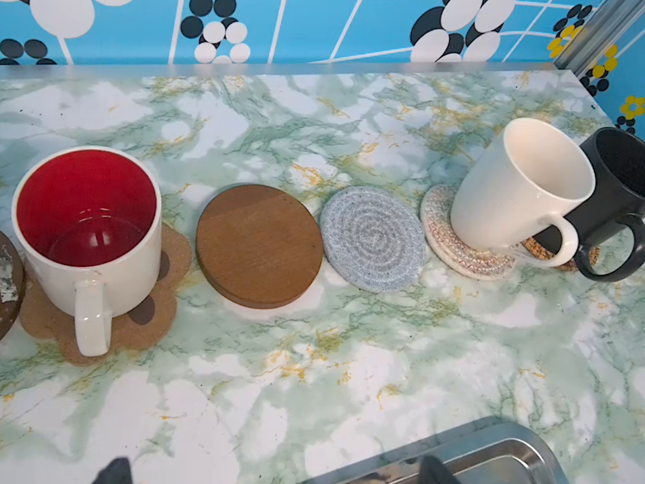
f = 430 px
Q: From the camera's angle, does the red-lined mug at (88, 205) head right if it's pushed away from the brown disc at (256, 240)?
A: no
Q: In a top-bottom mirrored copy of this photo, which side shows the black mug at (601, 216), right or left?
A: right
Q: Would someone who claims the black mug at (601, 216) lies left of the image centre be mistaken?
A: yes
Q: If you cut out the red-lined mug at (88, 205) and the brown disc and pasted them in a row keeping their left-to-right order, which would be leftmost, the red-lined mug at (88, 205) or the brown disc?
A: the red-lined mug
